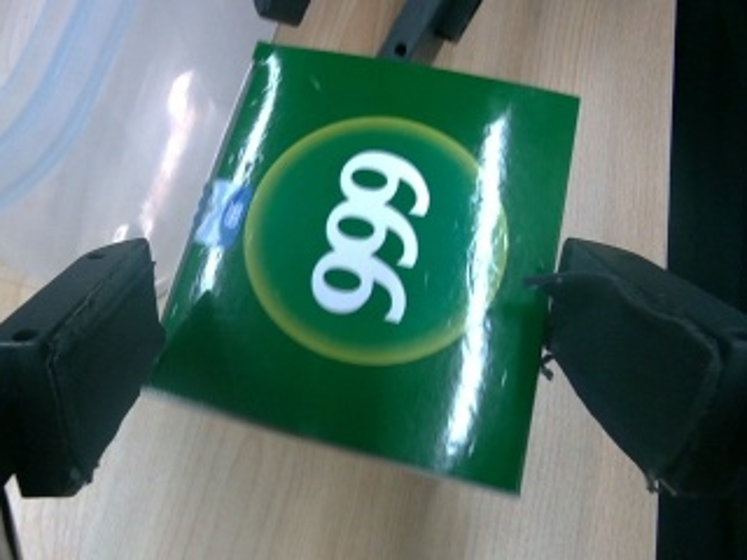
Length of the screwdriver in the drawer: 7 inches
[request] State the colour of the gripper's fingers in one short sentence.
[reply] The gripper's fingers are black.
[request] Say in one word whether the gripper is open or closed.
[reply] Open
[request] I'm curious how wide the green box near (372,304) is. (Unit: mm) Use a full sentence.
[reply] The real-world width of the green box near (372,304) is close to 65 millimeters.
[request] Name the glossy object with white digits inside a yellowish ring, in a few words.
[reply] A green box
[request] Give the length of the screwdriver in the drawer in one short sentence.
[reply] The screwdriver in the drawer is 7 inches long.
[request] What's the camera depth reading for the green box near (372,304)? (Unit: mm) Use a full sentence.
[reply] The green box near (372,304) sits 92 millimeters from the camera.
